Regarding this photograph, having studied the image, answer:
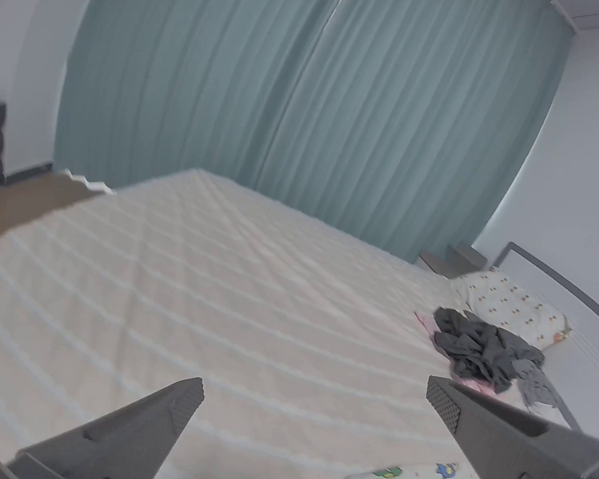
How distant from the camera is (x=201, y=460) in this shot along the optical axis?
0.209m

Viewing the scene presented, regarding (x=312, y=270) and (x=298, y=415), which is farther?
(x=312, y=270)

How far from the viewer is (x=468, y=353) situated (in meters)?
0.566

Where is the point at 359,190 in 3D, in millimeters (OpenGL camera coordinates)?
(381, 323, -1515)

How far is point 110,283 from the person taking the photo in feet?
1.306

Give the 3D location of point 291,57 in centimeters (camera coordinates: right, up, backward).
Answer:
(-5.8, 103.4, -119.9)

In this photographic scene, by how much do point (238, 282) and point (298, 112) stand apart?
1.140 meters

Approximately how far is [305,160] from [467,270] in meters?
1.390

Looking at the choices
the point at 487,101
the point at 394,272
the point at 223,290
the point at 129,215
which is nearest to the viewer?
the point at 223,290

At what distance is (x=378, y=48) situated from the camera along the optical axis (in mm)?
1161

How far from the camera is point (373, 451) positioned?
29.2 centimetres

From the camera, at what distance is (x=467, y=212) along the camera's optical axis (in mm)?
1573

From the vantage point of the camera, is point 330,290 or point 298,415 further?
point 330,290

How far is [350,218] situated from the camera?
62.51 inches

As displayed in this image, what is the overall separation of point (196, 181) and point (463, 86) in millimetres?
1693

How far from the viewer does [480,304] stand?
40.76 inches

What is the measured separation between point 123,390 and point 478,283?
5.203ft

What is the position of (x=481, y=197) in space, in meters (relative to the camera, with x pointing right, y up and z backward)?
(1.355, 0.350, -1.517)

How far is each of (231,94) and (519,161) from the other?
208.8 centimetres

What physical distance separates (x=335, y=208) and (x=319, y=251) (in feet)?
2.226

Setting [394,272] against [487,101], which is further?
[487,101]

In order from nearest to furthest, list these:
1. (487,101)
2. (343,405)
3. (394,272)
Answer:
(343,405), (394,272), (487,101)

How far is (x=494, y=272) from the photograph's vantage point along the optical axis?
1220mm
